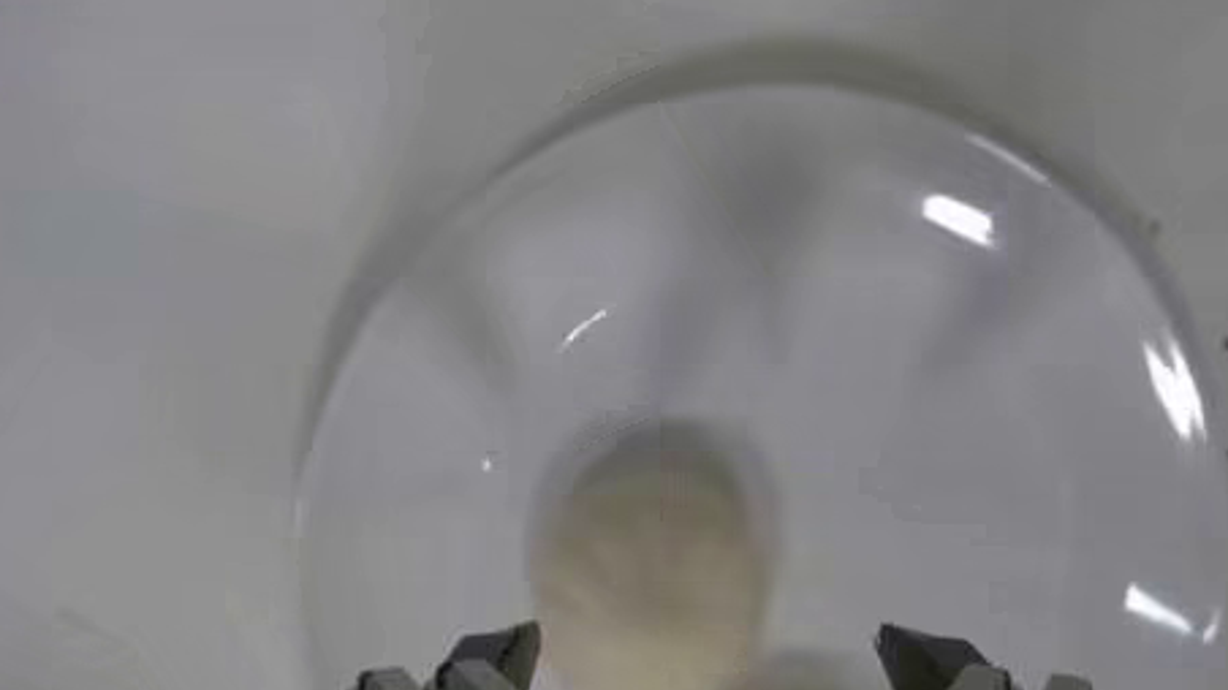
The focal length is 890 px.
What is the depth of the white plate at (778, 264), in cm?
30.4
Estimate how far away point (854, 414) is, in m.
0.314
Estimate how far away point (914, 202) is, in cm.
29.7
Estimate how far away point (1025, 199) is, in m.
0.292
